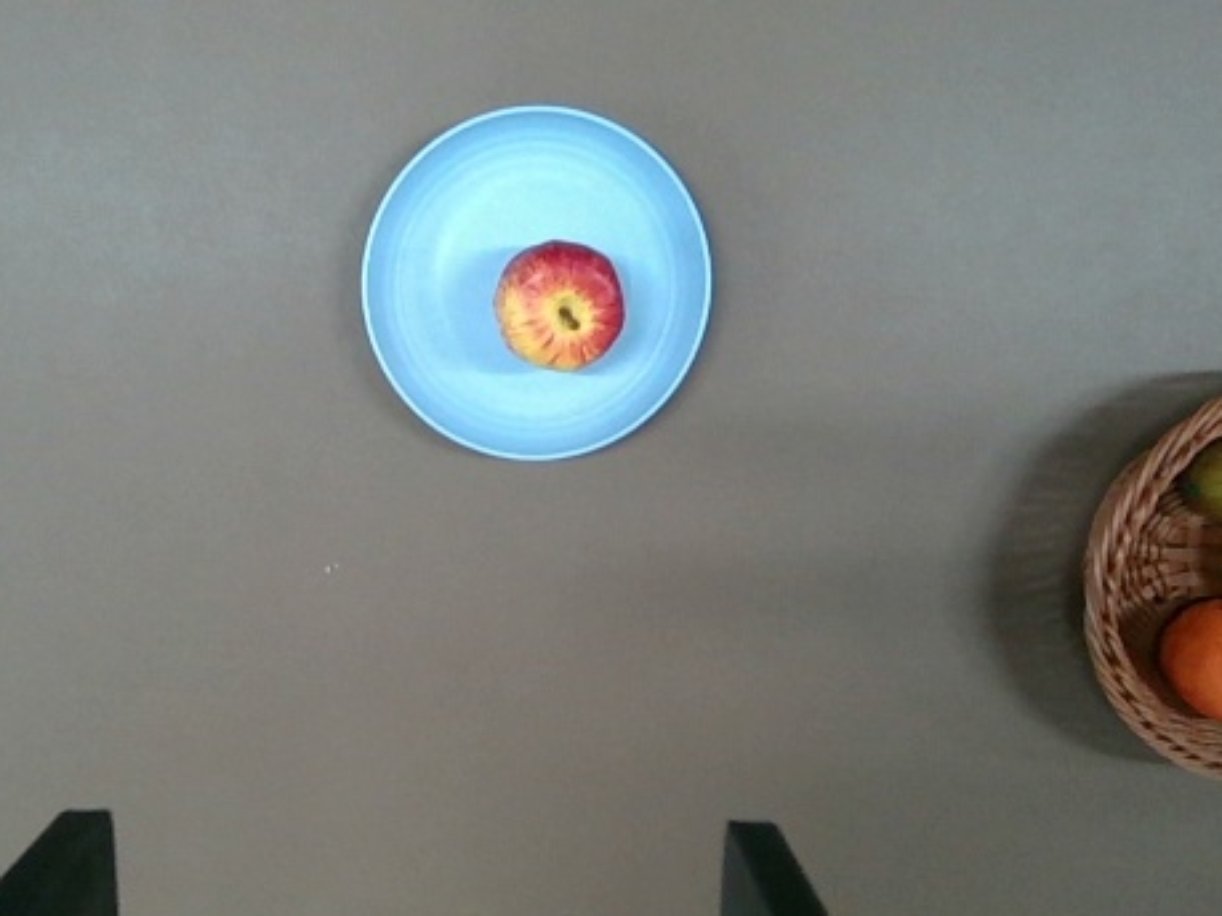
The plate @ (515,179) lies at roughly 59 centimeters from the camera.
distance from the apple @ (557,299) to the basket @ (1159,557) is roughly 40 centimeters
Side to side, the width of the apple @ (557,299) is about 7 centimeters.
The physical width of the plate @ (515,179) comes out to 20 centimeters.
